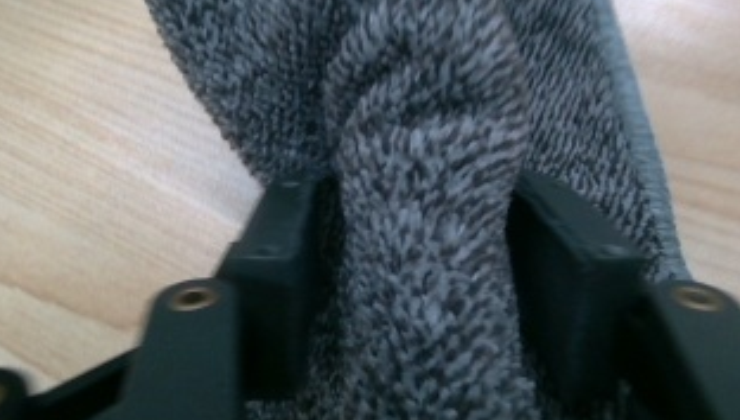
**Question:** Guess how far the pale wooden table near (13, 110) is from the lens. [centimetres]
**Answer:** I'd say 14.4 cm.

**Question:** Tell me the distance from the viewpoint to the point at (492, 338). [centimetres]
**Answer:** Roughly 7.1 cm.

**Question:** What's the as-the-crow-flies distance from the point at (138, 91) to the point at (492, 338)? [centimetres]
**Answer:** Close to 12.0 cm.

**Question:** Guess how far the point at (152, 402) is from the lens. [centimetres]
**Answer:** About 5.2 cm.

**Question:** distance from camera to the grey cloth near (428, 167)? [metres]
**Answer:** Somewhere near 0.075 m.

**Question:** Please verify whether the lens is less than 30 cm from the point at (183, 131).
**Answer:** Yep

